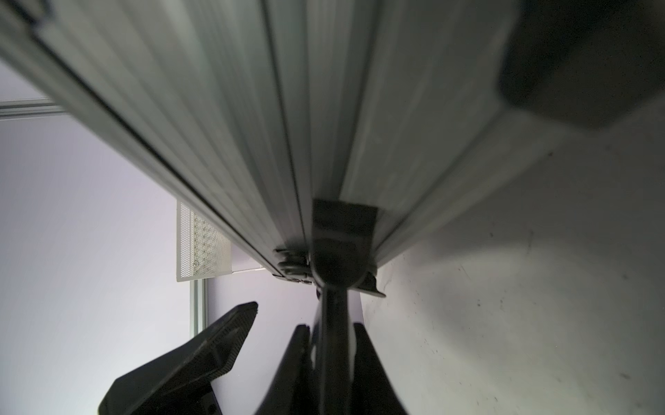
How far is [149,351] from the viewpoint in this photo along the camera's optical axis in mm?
561

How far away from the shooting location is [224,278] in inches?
23.56

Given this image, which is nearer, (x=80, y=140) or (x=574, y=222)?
(x=574, y=222)

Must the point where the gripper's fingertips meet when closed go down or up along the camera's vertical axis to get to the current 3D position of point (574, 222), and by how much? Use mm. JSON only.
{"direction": "up", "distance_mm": 44}

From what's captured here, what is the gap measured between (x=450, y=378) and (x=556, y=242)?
0.490ft

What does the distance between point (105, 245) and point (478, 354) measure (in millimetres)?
810

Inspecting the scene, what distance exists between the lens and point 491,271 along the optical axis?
0.135 m

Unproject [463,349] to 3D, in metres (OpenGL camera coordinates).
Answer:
(0.097, -0.099, -0.169)

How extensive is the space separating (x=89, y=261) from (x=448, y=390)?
80.9 centimetres

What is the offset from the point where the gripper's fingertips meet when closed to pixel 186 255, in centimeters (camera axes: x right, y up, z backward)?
(-31.9, -5.7, -42.6)

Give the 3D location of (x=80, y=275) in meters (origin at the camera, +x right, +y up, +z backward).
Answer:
(-0.621, -0.168, -0.582)

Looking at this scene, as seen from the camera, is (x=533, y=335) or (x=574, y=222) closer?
(x=574, y=222)

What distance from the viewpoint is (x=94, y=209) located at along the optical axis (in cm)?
61.5

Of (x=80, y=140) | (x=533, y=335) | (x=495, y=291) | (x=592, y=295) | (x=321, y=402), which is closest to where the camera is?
(x=321, y=402)

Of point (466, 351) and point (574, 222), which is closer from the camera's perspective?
point (574, 222)

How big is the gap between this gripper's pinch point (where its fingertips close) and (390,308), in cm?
25.9

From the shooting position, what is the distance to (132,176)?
640 mm

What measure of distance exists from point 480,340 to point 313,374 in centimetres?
13.7

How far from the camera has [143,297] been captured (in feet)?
1.908

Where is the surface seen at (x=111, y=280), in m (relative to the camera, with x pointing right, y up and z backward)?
(-0.548, -0.181, -0.584)

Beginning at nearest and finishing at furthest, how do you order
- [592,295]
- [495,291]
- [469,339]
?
[592,295] < [495,291] < [469,339]

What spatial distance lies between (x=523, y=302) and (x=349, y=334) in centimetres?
10.3

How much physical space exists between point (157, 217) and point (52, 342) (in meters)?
0.343

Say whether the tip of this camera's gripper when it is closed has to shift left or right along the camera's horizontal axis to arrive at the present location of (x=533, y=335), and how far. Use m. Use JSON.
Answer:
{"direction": "right", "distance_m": 0.098}

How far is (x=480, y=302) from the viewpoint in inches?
5.74

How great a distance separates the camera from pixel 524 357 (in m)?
0.118

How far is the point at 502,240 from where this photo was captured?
0.125m
